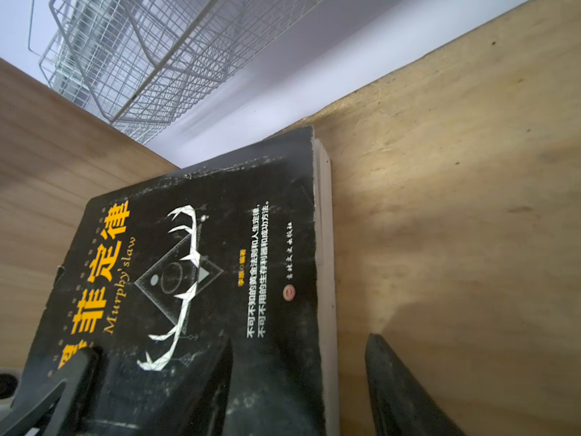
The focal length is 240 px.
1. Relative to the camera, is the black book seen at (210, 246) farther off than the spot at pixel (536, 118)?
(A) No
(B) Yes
B
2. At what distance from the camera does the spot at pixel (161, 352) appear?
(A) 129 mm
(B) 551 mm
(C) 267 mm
A
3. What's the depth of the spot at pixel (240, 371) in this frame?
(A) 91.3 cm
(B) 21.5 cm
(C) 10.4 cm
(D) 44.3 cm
C
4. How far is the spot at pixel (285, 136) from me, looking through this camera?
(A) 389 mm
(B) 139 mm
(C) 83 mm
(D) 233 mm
B
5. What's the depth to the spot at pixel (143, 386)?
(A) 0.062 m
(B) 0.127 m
B
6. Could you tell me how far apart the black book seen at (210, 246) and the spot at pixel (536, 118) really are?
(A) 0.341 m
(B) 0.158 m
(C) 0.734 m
B
